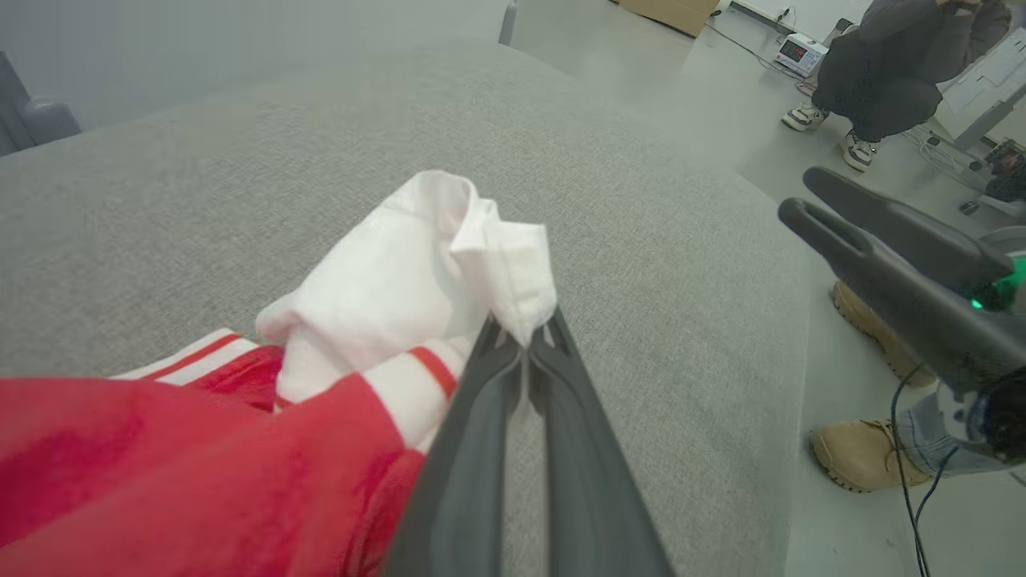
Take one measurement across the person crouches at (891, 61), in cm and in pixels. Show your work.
Real span: about 42.6 cm
Edge pixels: (855, 28), (939, 104)
Span in pixels = sqrt((939 - 855)^2 + (104 - 28)^2) = 113 px
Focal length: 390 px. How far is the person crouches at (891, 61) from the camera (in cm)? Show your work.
Depth = focal length * real span / span in pixels = 390 * 42.6 / 113 = 147.0 cm
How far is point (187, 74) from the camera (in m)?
0.506
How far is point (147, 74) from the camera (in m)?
0.470
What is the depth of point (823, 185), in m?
0.166
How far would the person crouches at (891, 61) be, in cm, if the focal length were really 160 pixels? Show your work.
Depth = focal length * real span / span in pixels = 160 * 42.6 / 113 = 60.3 cm
